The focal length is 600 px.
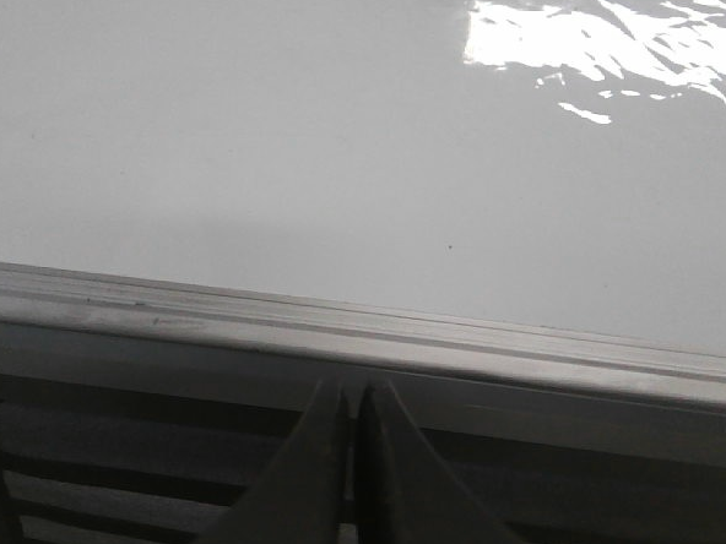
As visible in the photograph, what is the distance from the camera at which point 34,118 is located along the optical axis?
8.21 inches

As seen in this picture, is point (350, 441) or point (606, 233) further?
point (606, 233)

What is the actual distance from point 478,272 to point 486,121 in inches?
2.04

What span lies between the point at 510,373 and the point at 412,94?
99 millimetres

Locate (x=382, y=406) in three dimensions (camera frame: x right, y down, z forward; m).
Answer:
(0.003, 0.022, 0.101)

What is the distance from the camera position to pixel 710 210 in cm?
20.3

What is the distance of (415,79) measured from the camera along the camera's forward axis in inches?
8.16

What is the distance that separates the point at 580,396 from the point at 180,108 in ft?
0.540

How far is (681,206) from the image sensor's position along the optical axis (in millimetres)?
203

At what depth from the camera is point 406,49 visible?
20.8cm

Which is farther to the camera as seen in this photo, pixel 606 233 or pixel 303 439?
pixel 606 233

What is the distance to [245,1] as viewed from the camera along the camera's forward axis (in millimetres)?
210

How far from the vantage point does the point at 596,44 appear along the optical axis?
207 millimetres

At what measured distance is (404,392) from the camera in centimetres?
19.9

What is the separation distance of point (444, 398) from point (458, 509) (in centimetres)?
12.7

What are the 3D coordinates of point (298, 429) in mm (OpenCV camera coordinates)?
(-10, 24, 92)

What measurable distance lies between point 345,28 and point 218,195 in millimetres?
73

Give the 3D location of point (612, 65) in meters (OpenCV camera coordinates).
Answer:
(0.085, -0.070, 0.206)

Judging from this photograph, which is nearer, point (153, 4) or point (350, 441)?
point (350, 441)

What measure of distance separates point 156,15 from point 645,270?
18.9cm

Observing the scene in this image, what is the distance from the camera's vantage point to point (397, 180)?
20.6 cm
